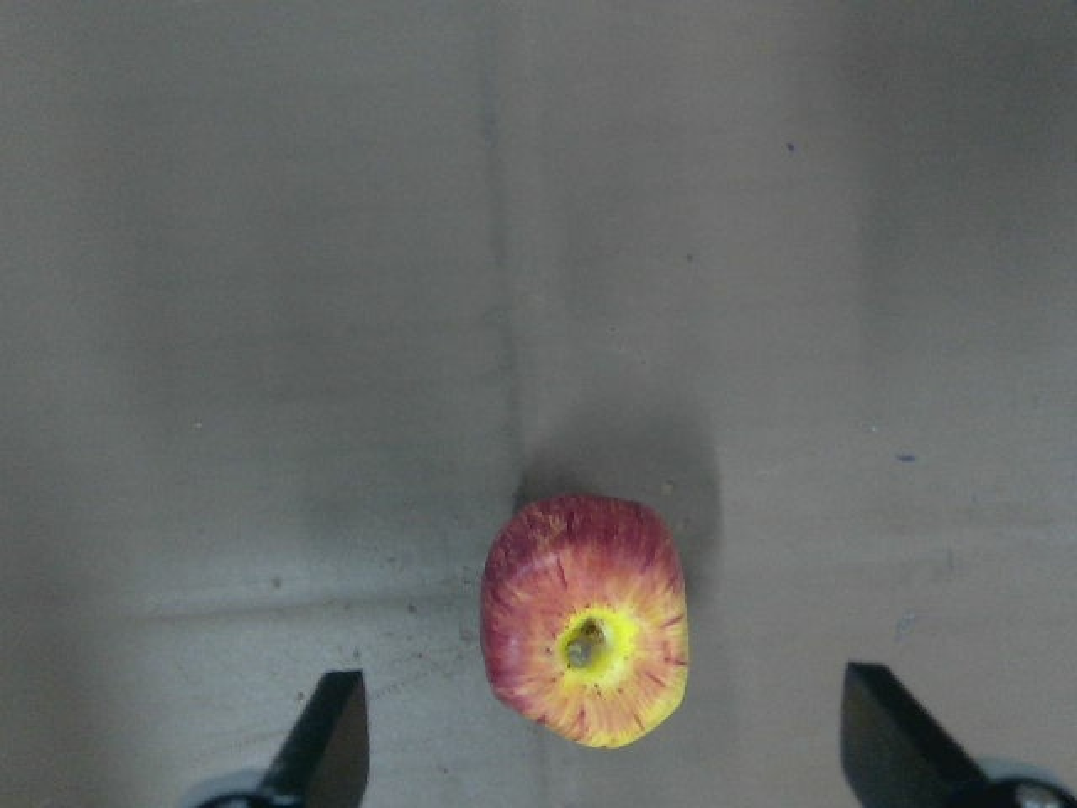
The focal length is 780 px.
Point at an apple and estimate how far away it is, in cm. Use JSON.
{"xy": [584, 615], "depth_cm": 21.7}
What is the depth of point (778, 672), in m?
0.280
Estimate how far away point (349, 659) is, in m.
0.276
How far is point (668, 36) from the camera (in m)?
0.251
